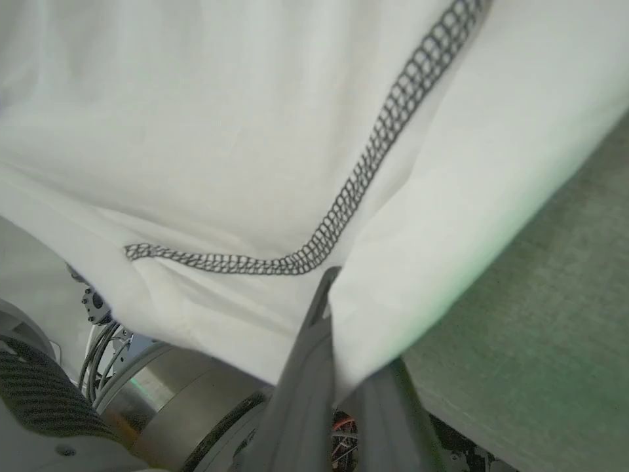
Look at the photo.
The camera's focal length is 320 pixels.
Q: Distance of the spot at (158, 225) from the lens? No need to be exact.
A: The camera is 15 cm from the spot at (158, 225).
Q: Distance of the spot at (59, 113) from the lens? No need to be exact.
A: The camera is 18 cm from the spot at (59, 113).
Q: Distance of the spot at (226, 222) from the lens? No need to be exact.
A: The camera is 13 cm from the spot at (226, 222).
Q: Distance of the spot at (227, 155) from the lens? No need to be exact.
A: The camera is 13 cm from the spot at (227, 155).
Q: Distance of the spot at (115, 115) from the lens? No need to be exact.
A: The camera is 16 cm from the spot at (115, 115).
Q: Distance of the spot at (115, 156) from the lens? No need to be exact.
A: The camera is 17 cm from the spot at (115, 156).
